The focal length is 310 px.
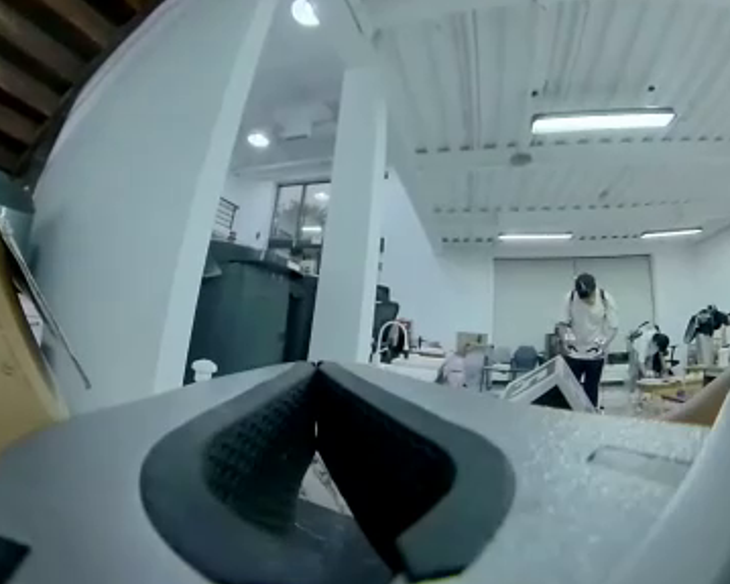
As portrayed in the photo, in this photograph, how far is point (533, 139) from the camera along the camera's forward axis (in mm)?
2776

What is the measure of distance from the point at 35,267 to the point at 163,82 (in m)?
1.19

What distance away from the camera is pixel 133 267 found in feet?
2.56

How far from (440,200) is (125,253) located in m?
4.29

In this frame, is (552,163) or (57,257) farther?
(552,163)

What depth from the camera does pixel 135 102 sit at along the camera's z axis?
975 millimetres

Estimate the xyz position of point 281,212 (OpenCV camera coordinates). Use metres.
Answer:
(-1.753, -1.636, 6.174)

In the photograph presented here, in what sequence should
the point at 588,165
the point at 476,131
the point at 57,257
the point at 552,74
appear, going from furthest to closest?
the point at 588,165, the point at 476,131, the point at 552,74, the point at 57,257

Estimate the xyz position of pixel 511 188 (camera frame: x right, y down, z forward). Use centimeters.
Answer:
(200.2, -129.6, 384.8)

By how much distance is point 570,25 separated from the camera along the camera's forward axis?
4.479 feet

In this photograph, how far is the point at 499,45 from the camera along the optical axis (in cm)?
163.6

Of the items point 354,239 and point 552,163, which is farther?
point 552,163

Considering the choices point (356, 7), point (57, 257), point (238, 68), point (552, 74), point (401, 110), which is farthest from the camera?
point (401, 110)

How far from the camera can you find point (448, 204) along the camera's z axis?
453.9 cm

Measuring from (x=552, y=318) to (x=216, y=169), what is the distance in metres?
6.04

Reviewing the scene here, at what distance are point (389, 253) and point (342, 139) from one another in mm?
4309

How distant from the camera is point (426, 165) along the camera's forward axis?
3270 millimetres

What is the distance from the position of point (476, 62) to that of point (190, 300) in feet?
7.76

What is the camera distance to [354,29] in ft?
4.39

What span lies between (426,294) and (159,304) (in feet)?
17.25

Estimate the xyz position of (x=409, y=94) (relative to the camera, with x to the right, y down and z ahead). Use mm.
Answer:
(428, -1630, 2247)

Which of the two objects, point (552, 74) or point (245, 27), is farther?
point (552, 74)

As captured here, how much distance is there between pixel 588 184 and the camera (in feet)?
11.53
